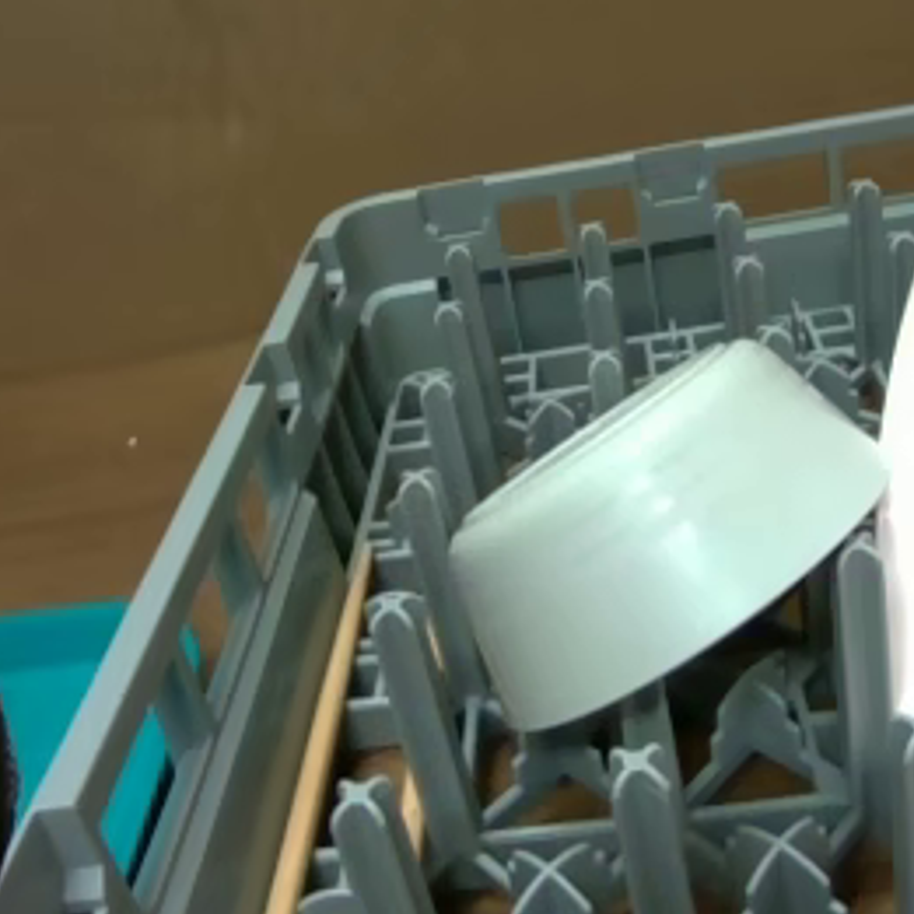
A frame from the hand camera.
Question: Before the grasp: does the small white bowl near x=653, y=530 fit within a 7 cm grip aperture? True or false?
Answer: True

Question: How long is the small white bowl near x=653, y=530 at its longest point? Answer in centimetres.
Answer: 9.7 cm

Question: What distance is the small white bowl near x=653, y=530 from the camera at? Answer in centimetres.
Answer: 23.8 cm

